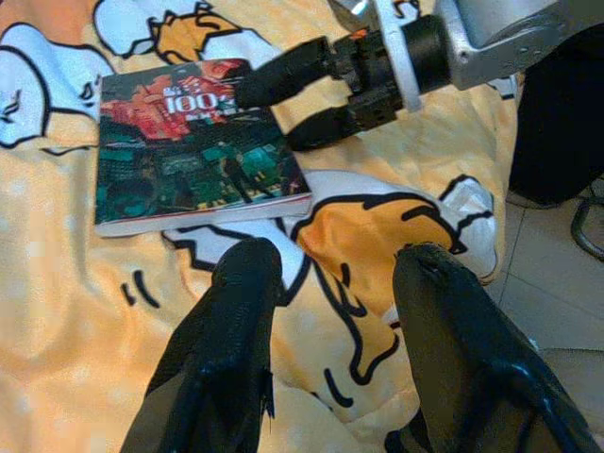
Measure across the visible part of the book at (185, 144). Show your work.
True size ≈ 13.5 cm
Opposite edges: (98, 156), (281, 133)
Size in pixels = √((281 - 98)² + (156 - 133)²) = 184 px
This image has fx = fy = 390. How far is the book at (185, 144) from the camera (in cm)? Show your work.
Distance from the camera = focal length × true size / size in pixels = 390 × 13.5 / 184 = 28.6 cm
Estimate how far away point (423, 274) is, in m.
0.085
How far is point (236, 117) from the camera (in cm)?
31.7
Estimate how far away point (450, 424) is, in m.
0.069
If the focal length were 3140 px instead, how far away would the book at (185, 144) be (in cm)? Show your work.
Distance from the camera = focal length × true size / size in pixels = 3140 × 13.5 / 184 = 230.4 cm
